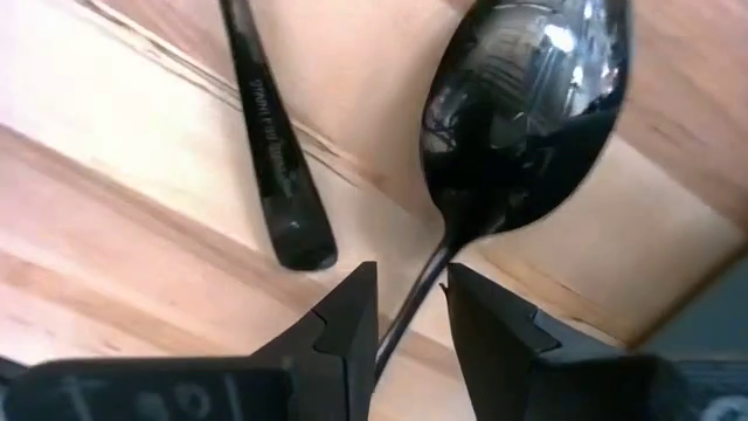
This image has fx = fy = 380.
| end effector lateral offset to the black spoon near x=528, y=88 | right: 2 cm |
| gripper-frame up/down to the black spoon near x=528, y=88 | up: 5 cm |
